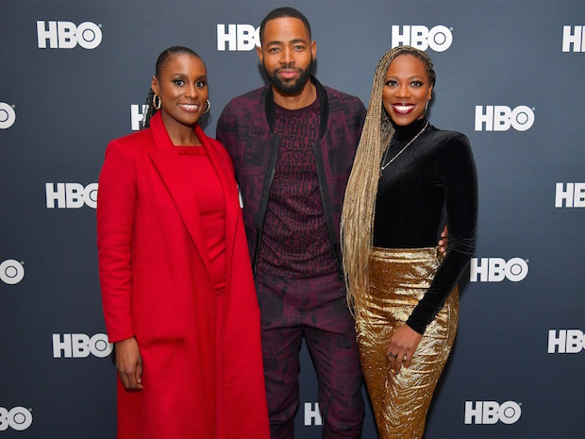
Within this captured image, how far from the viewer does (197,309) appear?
5.54 ft

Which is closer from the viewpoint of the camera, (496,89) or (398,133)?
(398,133)

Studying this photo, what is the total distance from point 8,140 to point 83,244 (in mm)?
541

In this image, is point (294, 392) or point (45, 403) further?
point (45, 403)

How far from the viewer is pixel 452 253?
5.33 feet

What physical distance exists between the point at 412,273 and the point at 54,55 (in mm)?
1733

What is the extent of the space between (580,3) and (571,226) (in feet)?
3.20

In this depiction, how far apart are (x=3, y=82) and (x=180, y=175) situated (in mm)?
1143

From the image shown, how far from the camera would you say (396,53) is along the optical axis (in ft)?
5.46

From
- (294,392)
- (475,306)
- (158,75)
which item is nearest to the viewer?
(158,75)

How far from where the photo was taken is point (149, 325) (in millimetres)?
1624

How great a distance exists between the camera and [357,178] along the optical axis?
69.8 inches

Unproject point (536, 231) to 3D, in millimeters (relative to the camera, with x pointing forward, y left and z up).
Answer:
(2351, -1117, -56)

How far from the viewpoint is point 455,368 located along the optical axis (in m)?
2.45

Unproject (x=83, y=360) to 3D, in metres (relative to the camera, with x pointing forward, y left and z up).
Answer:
(2.40, 0.96, -0.65)

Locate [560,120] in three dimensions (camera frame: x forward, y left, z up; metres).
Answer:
(2.28, -1.19, 0.44)

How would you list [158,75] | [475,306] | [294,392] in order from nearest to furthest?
[158,75] → [294,392] → [475,306]

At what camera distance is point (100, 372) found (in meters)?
2.42

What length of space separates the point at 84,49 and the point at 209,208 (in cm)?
106

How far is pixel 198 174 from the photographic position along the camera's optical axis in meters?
1.69

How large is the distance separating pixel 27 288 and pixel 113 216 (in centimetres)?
105

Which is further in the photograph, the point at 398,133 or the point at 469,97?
the point at 469,97

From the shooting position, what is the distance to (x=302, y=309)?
1.89m
